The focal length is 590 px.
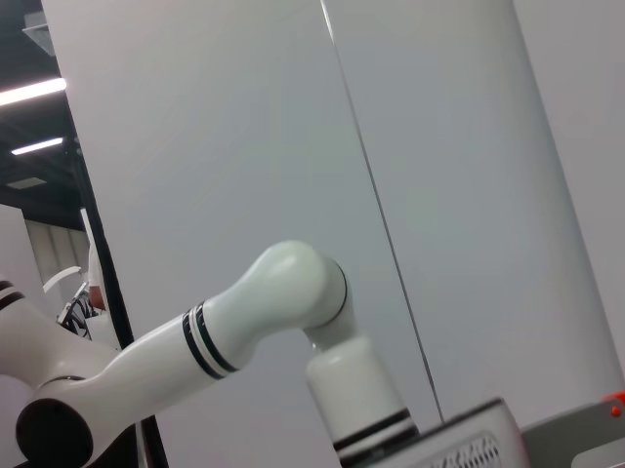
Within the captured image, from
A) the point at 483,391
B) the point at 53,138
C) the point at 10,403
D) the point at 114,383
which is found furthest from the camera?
the point at 53,138

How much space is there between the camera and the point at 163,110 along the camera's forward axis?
875mm

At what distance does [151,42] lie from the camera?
2.893 feet

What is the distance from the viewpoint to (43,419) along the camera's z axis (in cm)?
49.6

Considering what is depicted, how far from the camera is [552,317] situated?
849mm

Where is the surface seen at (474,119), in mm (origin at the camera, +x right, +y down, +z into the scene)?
(225, -171, 861)

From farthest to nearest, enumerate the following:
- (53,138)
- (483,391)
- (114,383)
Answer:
(53,138) → (483,391) → (114,383)

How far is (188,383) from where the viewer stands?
1.637ft

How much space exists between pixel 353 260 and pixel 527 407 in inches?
12.69

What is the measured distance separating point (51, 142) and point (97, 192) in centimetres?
378.4

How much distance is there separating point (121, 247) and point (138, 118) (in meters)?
0.191

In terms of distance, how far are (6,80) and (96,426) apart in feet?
13.283

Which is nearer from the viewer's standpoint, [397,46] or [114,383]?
[114,383]

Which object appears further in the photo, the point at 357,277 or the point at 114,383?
the point at 357,277

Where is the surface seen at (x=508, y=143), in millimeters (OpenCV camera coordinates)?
(273, -135, 858)

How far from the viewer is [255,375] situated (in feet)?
2.794

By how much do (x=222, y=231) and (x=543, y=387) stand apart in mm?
511

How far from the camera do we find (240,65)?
2.872 feet

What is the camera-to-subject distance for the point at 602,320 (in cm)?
84.8

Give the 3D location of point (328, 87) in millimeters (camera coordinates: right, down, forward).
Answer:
(14, -221, 869)

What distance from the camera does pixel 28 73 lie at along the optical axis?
12.869ft

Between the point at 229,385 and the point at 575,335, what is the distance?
1.632 ft

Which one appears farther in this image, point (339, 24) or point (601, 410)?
point (339, 24)
